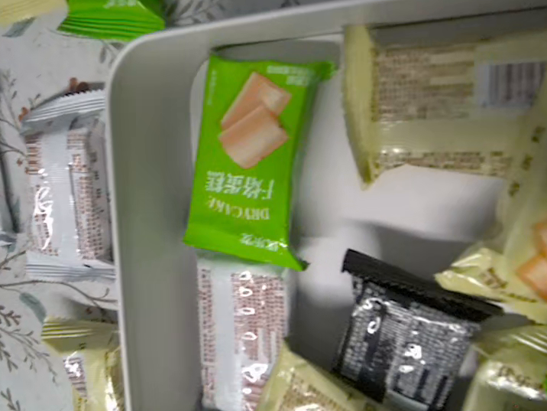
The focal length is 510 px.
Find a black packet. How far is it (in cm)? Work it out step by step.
Pixel: (412, 324)
Edge pixels: (365, 394), (425, 278)
Size in the image = √((425 - 365)² + (394 - 278)²) = 131 px
Physical size ≈ 4.7 cm
Distance = focal length · physical size / size in the image = 510 · 4.7 / 131 = 18.3 cm
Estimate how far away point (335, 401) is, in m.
0.179
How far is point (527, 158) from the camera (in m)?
0.149
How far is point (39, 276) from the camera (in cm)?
26.3
